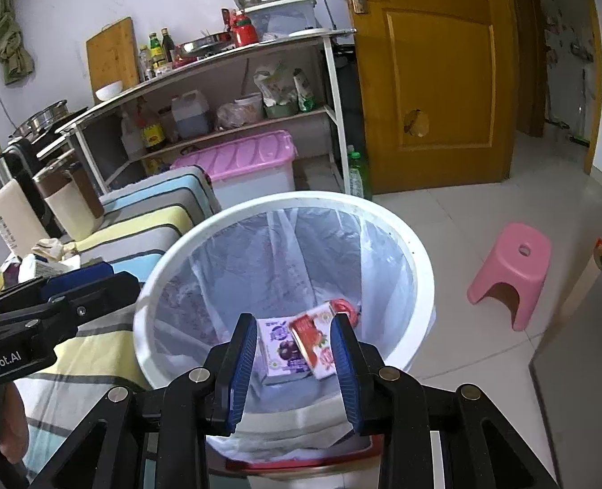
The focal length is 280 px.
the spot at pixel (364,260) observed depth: 10.6 in
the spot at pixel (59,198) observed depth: 11.5 in
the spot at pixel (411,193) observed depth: 47.3 in
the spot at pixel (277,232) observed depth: 12.5 in
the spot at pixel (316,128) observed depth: 51.5 in
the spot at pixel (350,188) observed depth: 42.8 in
